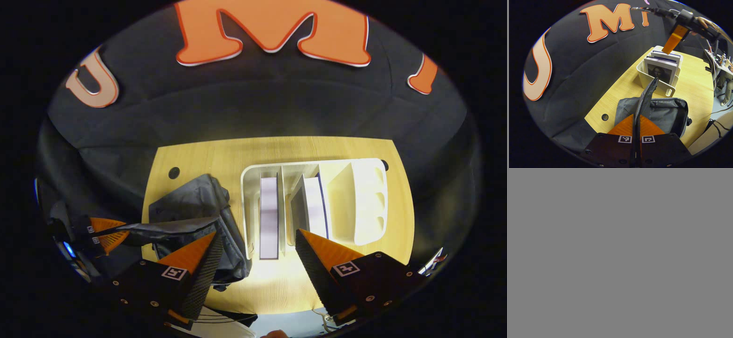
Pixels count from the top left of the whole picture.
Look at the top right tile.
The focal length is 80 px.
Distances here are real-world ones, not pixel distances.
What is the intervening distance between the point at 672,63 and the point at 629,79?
1.288 feet

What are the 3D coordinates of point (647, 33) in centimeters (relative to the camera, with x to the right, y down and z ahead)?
(24.6, -61.1, 57.3)

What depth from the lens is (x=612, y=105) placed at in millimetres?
508

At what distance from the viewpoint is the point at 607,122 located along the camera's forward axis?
0.433m

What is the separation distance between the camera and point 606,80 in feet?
1.763

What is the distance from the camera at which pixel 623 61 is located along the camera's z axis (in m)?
0.583

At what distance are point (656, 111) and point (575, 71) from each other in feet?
1.607

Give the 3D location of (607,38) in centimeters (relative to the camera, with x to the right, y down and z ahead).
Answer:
(-8.9, -28.7, 34.5)

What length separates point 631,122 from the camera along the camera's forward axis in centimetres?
10.4

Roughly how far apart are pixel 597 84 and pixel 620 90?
0.187 metres

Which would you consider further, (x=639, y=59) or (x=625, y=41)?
(x=639, y=59)

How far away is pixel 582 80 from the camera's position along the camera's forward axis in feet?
1.233

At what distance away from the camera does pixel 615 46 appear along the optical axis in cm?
42.4

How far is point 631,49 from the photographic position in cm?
55.9

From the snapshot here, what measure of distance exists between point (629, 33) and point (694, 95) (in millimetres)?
686

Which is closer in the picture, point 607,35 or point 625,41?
point 607,35

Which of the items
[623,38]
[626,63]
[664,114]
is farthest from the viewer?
[626,63]
